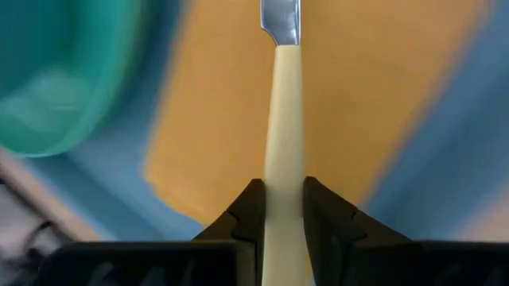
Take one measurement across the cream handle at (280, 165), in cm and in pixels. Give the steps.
Physical span ≈ 1.4 cm
Opposite edges: (265, 165), (304, 165)
Span in the image = 304 - 265 = 39 px
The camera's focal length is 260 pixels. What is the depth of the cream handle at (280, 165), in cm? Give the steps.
Distance from the camera = focal length × physical span / span in the image = 260 × 1.4 / 39 = 9.3 cm
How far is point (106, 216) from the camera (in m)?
0.19
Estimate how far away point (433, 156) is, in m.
0.11
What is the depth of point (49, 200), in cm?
24.5
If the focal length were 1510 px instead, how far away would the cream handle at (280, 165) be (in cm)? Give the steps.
Distance from the camera = focal length × physical span / span in the image = 1510 × 1.4 / 39 = 54.2 cm
